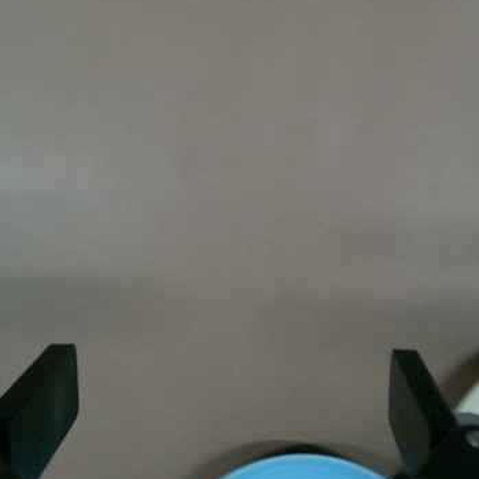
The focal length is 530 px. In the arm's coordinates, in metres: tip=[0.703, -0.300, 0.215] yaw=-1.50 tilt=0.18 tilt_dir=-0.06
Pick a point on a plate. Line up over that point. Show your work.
Plate: pixel (295, 475)
Spot straight below the gripper: (247, 288)
Offset right in the image ≈ 0.031 m
Offset up in the image ≈ -0.126 m
Image right, in the arm's axes = (cos(yaw), sin(yaw)) = (cos(-1.50), sin(-1.50)) = (0.071, -0.997)
Image up, in the arm's axes = (-sin(yaw), cos(yaw)) = (0.997, 0.071)
Move = offset right · image right + offset up · image up = 0.031 · (0.071, -0.997) + (-0.126) · (0.997, 0.071) = (-0.123, -0.040) m
New position = tip + move = (0.703, -0.300) + (-0.123, -0.040) = (0.580, -0.340) m
Length of the move = √((-0.123)² + (-0.040)²) = 0.129 m
Lined up already (within 0.02 m)? 0.129 ≥ 0.02, so no
